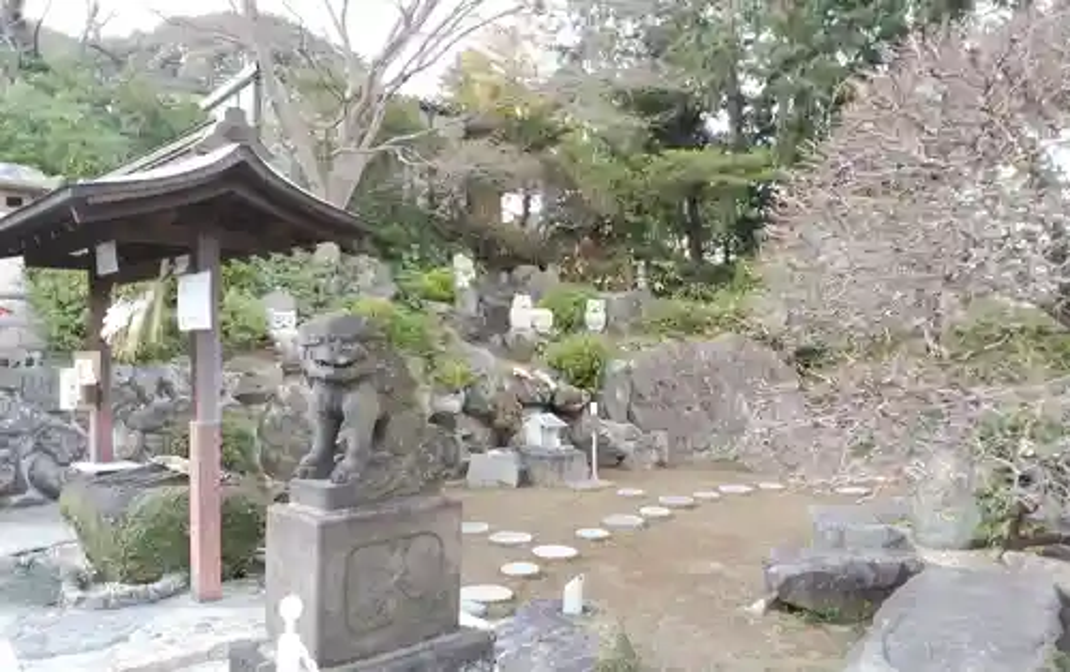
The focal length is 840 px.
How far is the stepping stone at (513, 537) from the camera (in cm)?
738.7
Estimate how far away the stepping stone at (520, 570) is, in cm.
641.0
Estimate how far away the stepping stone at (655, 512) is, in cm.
846.9
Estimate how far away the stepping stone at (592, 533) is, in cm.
759.2
